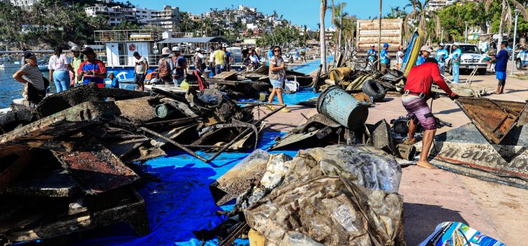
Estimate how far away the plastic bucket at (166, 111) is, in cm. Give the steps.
Opposite edges: (155, 110), (174, 110)
Real size: about 36.0 cm
Apparent size = 174 - 155 = 19 px
Focal length: about 380 px
Depth = focal length * real size / apparent size = 380 * 36.0 / 19 = 720.0 cm
